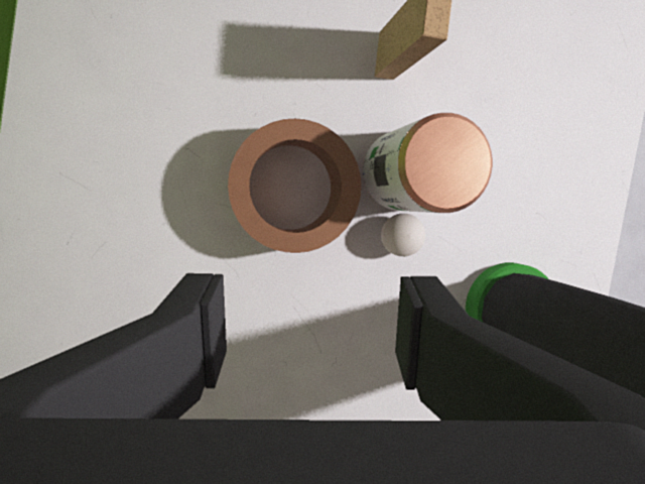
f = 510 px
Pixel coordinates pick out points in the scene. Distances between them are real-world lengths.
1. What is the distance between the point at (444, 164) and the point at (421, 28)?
3.8in
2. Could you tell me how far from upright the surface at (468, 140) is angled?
90 deg
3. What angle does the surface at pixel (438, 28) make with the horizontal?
0 deg
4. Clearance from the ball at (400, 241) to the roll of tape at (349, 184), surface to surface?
1.4in
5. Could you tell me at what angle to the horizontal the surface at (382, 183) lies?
90 deg
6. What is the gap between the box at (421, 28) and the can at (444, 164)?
1.8in
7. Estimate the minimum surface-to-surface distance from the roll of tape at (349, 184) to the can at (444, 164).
0.5in
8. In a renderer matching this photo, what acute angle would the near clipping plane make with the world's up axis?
79 deg
